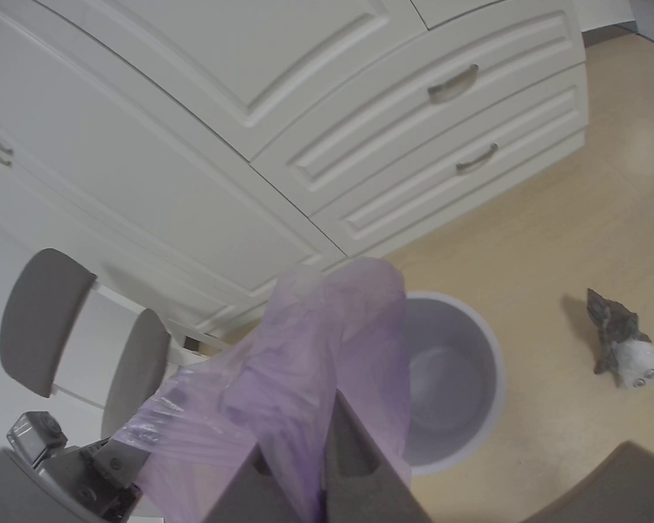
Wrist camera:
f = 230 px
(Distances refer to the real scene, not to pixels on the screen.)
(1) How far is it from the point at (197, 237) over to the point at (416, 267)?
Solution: roughly 0.58 m
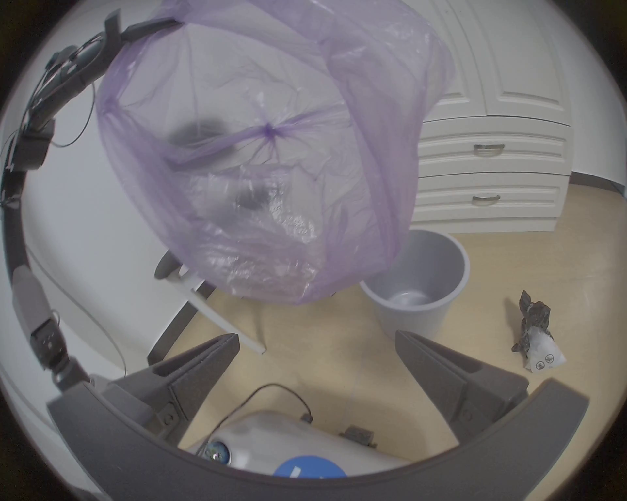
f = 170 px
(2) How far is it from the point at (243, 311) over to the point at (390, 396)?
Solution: roughly 0.70 m
